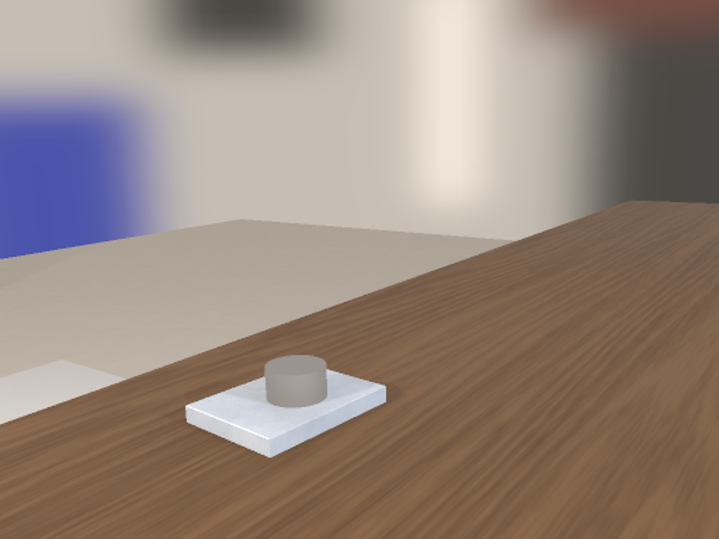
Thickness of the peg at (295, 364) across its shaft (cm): 3.4
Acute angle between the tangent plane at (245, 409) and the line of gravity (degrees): 90
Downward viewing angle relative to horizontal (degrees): 12
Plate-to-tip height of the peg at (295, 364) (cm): 1.8
